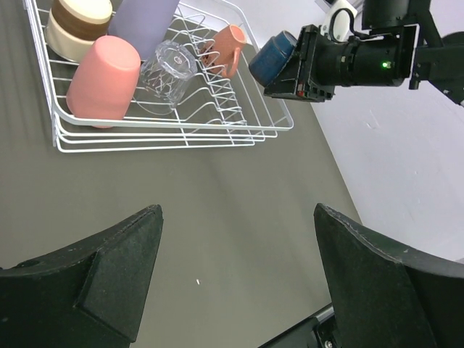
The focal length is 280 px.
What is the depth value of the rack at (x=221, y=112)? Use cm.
Around 58.9 cm.
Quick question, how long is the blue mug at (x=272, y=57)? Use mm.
85 mm end to end.
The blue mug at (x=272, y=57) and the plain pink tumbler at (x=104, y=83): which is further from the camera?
My answer is the blue mug.
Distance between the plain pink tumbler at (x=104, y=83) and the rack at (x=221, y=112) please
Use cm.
Just about 29.3 cm.
